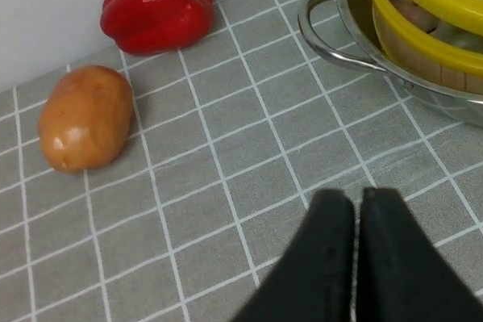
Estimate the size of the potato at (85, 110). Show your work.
Actual size ≈ 8.0 cm
Endpoints: (85, 66), (85, 169)
Size in the image = 169 - 66 = 103 px
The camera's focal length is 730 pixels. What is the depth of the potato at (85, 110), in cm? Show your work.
Distance = focal length · actual size / size in the image = 730 · 8.0 / 103 = 56.7 cm
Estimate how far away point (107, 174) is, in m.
0.547
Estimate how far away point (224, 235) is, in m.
0.489
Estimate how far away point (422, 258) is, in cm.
9.1
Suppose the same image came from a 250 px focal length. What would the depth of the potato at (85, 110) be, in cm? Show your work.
Distance = focal length · actual size / size in the image = 250 · 8.0 / 103 = 19.4 cm
